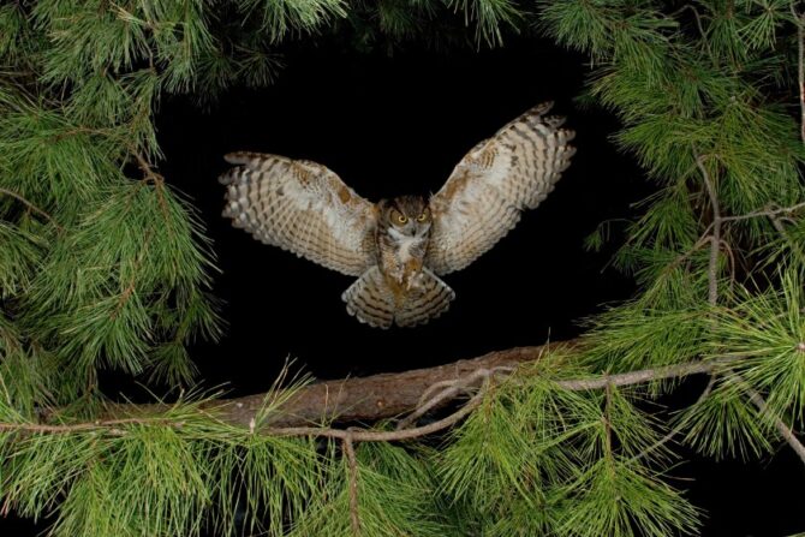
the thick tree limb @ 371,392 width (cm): 12.0
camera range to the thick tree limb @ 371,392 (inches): 158.2
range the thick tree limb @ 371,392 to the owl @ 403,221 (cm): 54.4
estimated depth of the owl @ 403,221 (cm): 426.9
